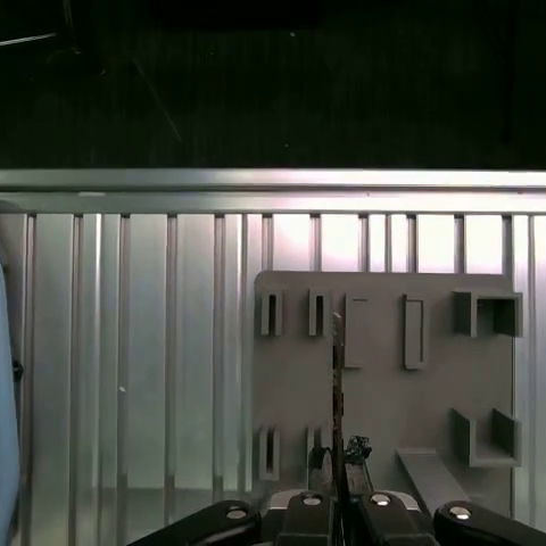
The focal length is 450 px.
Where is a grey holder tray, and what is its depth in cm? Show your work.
Position in the image: (428, 375)
Edges: (254, 389), (512, 394)
Apparent span = √((512 - 254)² + (394 - 389)²) = 258 px
Actual span ≈ 20.8 cm
Depth = focal length · actual span / apparent span = 450 · 20.8 / 258 = 36.3 cm
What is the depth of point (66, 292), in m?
0.370
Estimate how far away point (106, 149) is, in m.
1.178
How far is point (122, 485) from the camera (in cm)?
36.7
